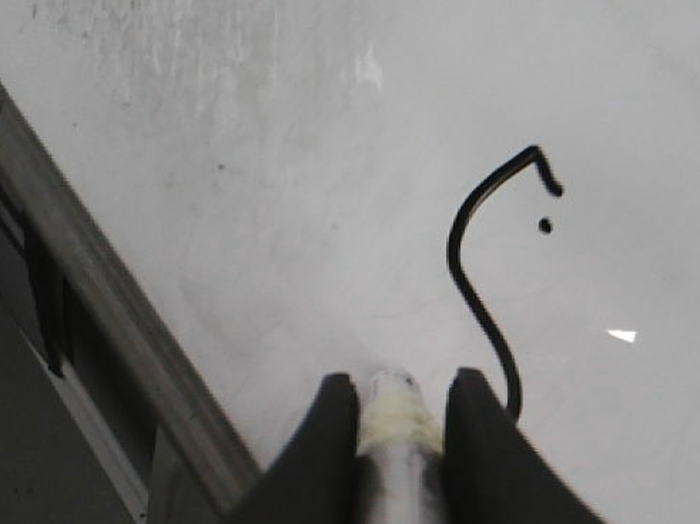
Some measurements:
* **pixel (628, 268) vs pixel (166, 51) nearer:** pixel (628, 268)
* **nearest pick (pixel (696, 266), pixel (486, 496)):** pixel (486, 496)
* **pixel (83, 489) range from camera:** 103.0 cm
* **pixel (536, 103) / pixel (166, 51) distance:** 13.7 cm
* **pixel (486, 496) → pixel (83, 489) length:** 107.0 cm
* **depth at pixel (335, 79):** 22.7 cm
* **pixel (536, 103) camera distance:** 19.8 cm
